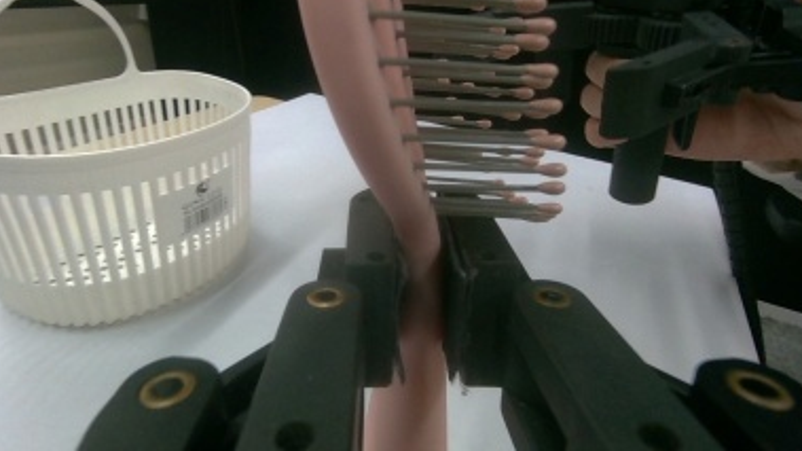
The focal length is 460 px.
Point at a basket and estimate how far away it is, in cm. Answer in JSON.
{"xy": [92, 170], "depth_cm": 19.5}
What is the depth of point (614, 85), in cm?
13.1
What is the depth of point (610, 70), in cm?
13.2
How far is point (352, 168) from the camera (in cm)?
43.4
